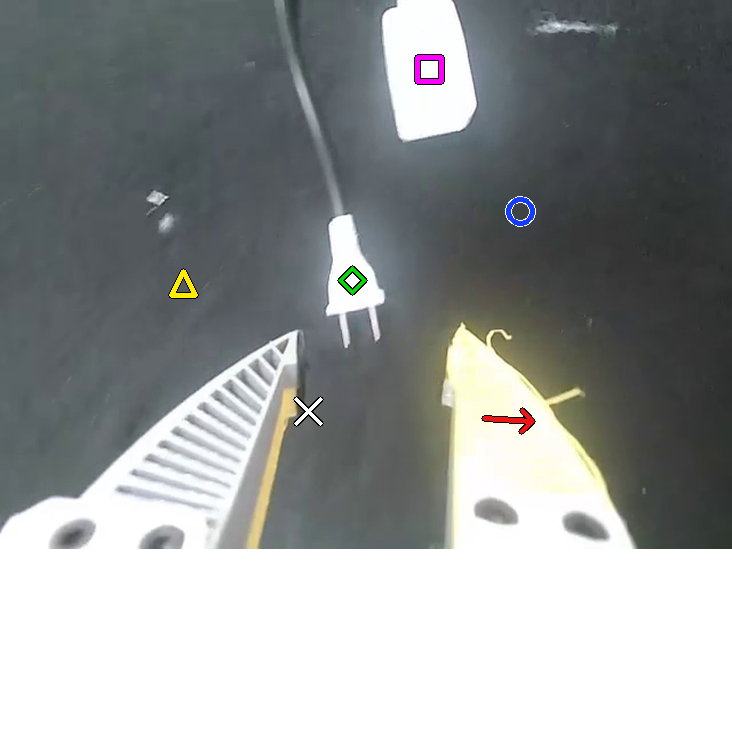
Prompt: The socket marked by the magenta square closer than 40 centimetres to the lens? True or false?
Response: True.

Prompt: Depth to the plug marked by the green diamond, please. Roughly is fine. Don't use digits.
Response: Twenty-one centimetres.

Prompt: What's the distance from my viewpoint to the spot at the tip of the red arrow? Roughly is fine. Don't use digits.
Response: Nine centimetres.

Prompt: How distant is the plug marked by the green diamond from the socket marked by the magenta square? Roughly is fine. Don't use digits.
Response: Nine centimetres.

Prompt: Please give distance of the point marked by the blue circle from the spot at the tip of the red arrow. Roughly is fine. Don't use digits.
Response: Fourteen centimetres.

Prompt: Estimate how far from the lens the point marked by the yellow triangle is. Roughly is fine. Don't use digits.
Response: Twenty-three centimetres.

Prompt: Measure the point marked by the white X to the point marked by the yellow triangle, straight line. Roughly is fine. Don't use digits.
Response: Eight centimetres.

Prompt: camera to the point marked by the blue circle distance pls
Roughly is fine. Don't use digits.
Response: Twenty-two centimetres.

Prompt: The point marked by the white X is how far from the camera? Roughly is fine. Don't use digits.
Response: Twenty-two centimetres.

